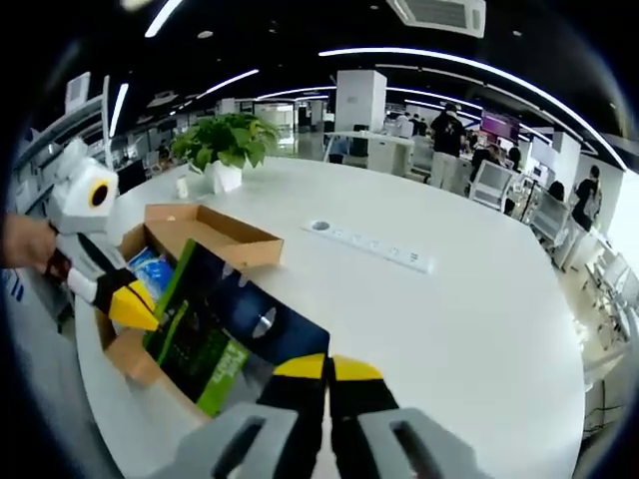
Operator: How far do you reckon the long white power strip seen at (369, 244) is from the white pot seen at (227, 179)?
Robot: ~55.5 centimetres
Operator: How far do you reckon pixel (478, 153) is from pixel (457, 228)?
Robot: ~219.0 centimetres
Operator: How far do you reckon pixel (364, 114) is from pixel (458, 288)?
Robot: ~554.7 centimetres
